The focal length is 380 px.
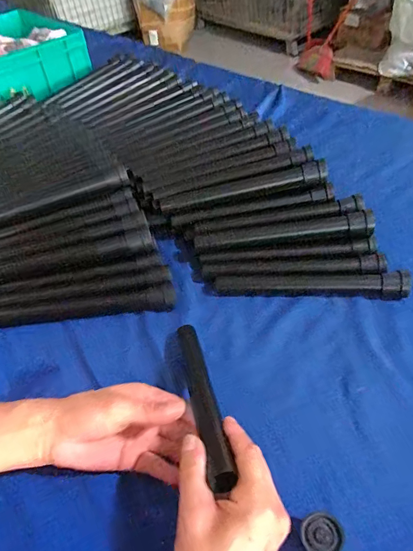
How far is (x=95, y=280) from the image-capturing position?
537mm

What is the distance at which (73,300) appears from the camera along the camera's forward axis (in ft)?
1.727

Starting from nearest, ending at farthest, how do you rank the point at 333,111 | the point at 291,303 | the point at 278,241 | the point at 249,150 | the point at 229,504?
the point at 229,504, the point at 291,303, the point at 278,241, the point at 249,150, the point at 333,111

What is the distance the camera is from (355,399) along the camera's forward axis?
0.397m

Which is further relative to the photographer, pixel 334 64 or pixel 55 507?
pixel 334 64

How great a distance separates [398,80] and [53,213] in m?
2.279

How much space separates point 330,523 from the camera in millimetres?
297

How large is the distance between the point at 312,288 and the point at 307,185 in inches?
6.18

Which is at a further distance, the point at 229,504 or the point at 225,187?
the point at 225,187

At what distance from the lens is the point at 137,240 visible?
0.558 m

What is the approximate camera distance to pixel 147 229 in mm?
569

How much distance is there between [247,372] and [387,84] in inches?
93.24

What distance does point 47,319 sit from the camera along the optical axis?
20.38 inches

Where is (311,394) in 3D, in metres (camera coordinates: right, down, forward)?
(0.116, 0.131, 0.408)

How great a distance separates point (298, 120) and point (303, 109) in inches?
1.49

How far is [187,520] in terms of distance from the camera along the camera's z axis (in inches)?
10.19

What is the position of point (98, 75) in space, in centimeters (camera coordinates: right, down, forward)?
(-23.1, -42.6, 89.1)

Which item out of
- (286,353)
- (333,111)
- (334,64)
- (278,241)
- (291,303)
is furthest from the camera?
(334,64)

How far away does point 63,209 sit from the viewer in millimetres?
598

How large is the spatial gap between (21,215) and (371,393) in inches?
21.13

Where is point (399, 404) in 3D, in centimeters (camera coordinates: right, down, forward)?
(20.3, 13.6, 38.6)

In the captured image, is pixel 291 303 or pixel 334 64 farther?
pixel 334 64

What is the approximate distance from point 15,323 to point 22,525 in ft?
0.820
